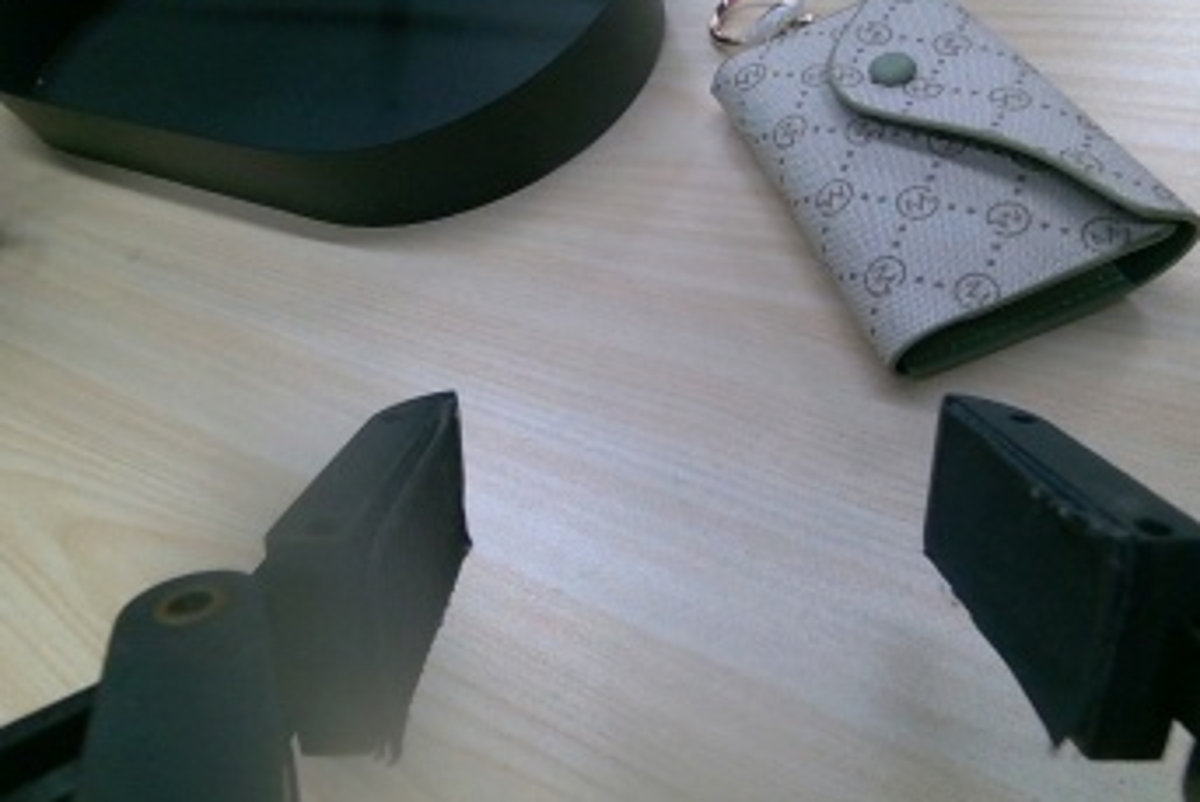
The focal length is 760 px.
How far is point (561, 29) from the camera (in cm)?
25.0
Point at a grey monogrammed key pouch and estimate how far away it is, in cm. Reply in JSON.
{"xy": [988, 222], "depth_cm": 15.1}
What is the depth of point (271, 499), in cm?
18.1
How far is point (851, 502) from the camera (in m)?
0.149
